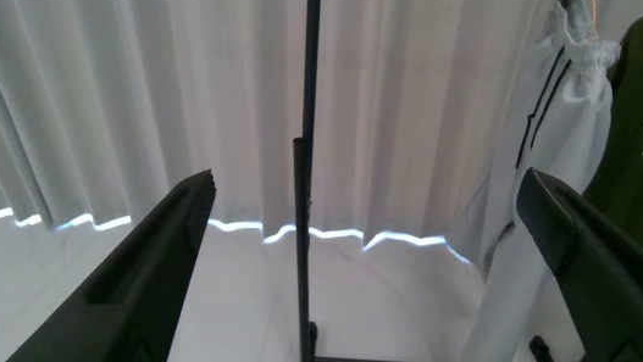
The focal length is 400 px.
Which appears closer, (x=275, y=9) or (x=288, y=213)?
(x=275, y=9)

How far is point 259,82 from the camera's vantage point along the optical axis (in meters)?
1.374

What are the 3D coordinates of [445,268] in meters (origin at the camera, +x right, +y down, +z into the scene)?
(0.482, 0.340, 1.500)

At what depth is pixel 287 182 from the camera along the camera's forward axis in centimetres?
159.8

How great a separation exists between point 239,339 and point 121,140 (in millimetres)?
856

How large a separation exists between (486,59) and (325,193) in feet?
2.503

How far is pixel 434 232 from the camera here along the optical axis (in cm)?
166.4

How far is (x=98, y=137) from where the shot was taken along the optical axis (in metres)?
1.518

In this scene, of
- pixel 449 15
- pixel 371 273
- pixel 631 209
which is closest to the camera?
pixel 631 209

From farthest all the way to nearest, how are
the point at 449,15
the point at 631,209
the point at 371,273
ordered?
the point at 371,273
the point at 449,15
the point at 631,209

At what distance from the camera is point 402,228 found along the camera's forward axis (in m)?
1.669

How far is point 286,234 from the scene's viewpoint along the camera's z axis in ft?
5.351

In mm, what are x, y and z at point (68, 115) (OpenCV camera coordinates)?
(-914, -238, 1463)

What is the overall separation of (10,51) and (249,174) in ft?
2.935

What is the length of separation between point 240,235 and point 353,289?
1.693 feet

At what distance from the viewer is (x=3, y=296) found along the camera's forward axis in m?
1.333

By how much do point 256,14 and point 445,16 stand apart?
595 mm

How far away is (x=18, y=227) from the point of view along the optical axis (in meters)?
1.635

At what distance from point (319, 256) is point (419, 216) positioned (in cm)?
44.6

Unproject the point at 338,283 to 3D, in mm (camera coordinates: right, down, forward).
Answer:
(65, 374, 1429)

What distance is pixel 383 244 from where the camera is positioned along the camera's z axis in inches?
63.64

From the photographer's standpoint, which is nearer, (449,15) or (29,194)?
(449,15)

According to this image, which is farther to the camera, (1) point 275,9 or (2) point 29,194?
(2) point 29,194
